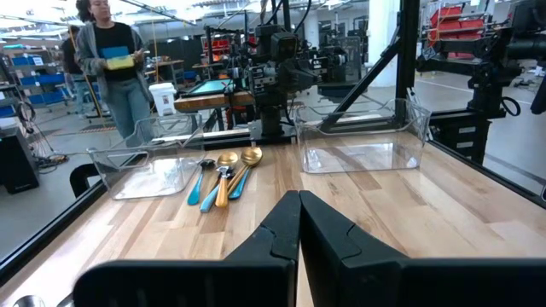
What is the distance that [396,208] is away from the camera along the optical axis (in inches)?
16.51

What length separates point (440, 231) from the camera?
360 mm

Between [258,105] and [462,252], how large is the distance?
1.800 ft

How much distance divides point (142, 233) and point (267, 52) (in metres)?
0.446

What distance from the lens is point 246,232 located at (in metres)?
0.405

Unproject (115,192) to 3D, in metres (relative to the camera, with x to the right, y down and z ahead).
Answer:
(-0.325, 0.075, 0.559)

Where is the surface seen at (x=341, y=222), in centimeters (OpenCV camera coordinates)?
(1.8, 1.8, 7.6)

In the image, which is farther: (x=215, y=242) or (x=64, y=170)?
(x=64, y=170)

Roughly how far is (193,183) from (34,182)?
3370mm

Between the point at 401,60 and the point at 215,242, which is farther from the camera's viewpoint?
the point at 401,60

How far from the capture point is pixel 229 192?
1.666ft

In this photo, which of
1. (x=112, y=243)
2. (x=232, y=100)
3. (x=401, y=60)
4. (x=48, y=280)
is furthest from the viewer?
(x=232, y=100)

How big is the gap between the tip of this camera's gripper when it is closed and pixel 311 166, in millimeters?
482

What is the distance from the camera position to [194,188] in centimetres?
54.7

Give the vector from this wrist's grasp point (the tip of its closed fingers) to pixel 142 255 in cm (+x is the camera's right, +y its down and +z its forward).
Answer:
(-19.4, 11.9, 27.1)

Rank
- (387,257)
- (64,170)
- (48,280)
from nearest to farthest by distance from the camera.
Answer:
(387,257) < (48,280) < (64,170)

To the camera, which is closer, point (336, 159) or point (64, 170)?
point (336, 159)

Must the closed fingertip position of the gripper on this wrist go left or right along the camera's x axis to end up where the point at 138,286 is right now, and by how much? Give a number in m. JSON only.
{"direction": "left", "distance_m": 0.028}

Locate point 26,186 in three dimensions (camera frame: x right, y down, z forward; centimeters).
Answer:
(-263.4, 32.6, 289.9)

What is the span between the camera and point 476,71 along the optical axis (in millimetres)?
752

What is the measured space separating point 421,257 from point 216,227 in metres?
0.283

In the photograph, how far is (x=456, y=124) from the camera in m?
0.759

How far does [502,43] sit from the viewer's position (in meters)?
0.681

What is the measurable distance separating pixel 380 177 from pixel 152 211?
420 mm

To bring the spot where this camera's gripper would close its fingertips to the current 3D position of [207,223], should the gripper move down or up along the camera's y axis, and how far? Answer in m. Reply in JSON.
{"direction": "down", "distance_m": 0.089}

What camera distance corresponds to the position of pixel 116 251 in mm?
392

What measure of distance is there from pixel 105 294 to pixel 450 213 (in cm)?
45.4
